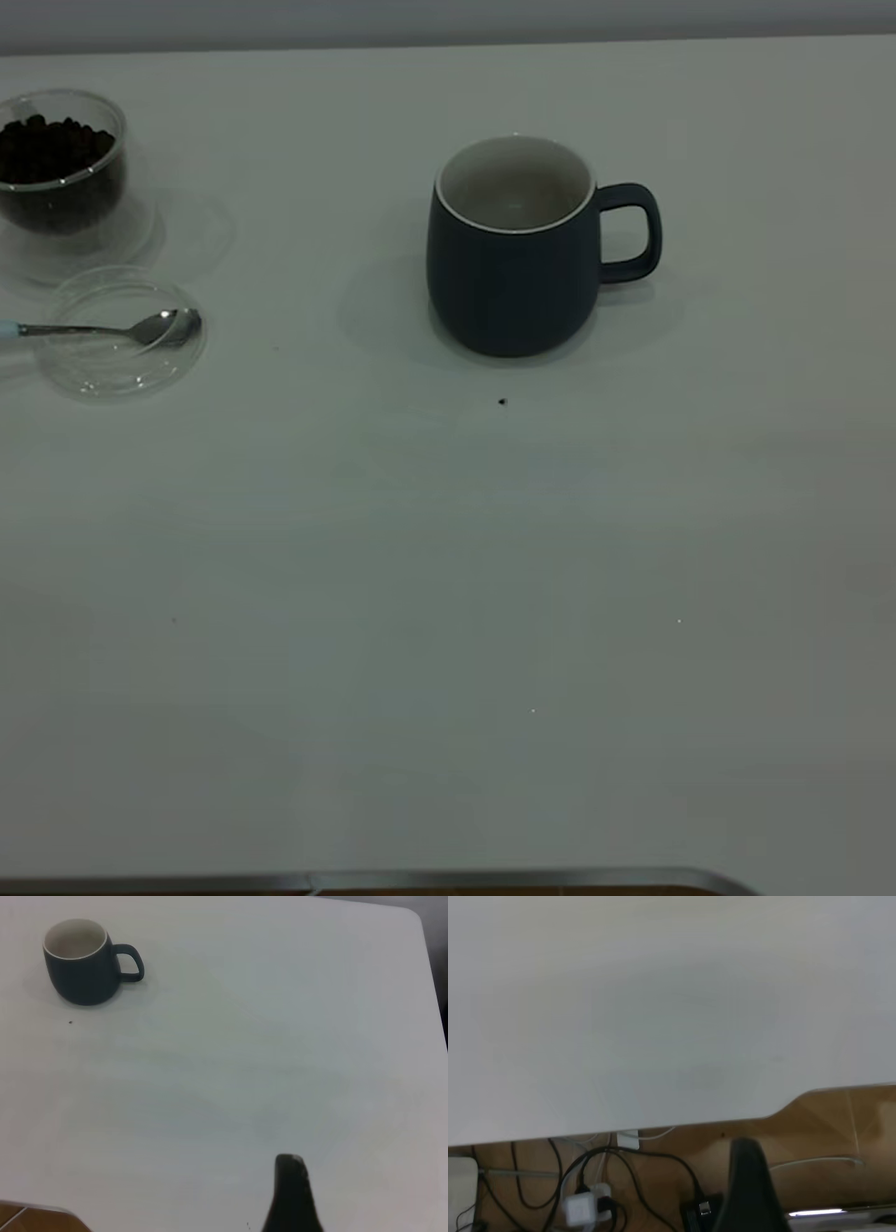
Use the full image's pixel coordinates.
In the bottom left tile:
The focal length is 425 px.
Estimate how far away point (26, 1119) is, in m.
0.515
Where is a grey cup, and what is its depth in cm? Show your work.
Location: (82, 967)
Edges: (50, 980), (112, 944)
Apparent size = √((112 - 50)² + (980 - 944)²) = 72 px
Physical size ≈ 10.0 cm
Depth = focal length × physical size / apparent size = 425 × 10.0 / 72 = 59.0 cm
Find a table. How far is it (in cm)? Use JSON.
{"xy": [279, 1049], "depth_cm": 57.9}
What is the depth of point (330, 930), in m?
0.708
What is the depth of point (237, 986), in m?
0.637
